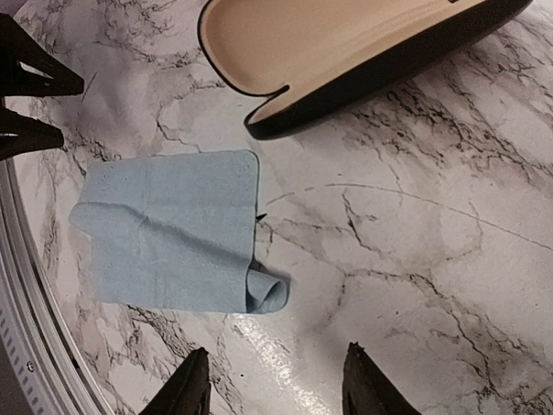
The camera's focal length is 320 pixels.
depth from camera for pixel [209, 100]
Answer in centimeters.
about 17.7 cm
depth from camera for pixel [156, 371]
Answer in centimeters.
about 15.9 cm
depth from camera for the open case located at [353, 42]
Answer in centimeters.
about 14.9 cm
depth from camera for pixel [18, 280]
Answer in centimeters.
about 21.7 cm
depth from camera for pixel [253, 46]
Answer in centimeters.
about 14.1 cm
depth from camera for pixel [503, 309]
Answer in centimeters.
about 11.4 cm
